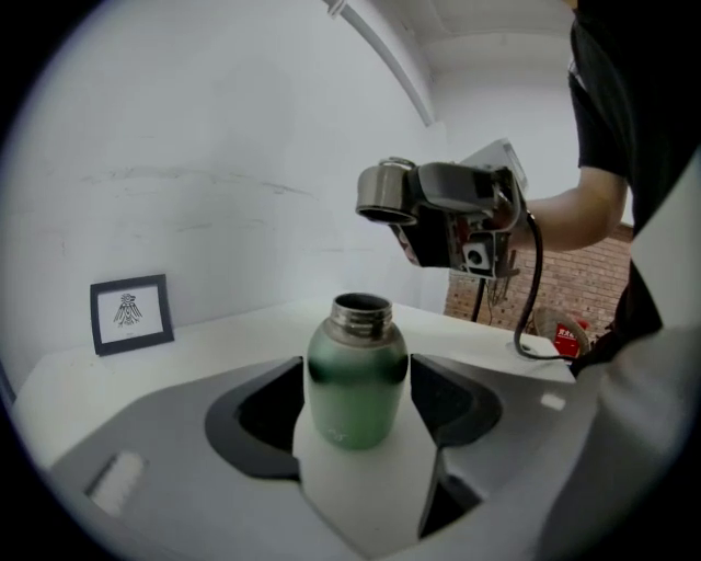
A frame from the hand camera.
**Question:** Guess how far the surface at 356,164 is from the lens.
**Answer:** ~527 mm

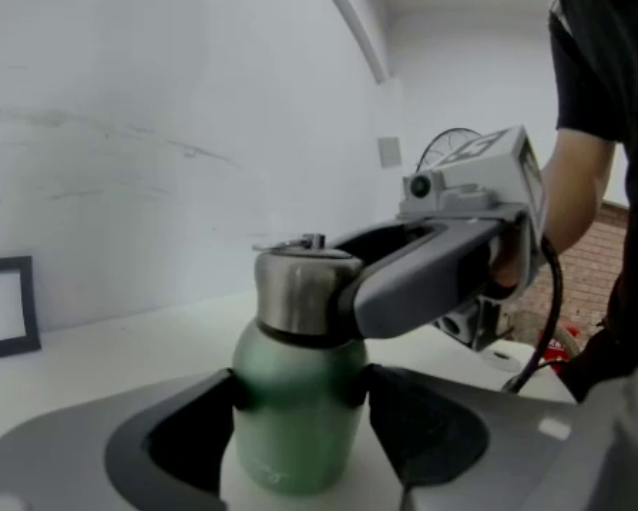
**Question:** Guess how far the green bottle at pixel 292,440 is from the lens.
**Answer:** ~88 mm

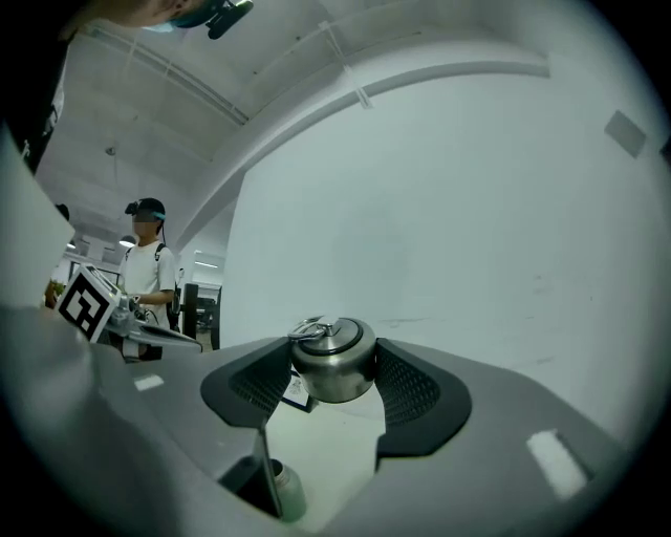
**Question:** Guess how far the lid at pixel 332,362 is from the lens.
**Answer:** ~76 mm

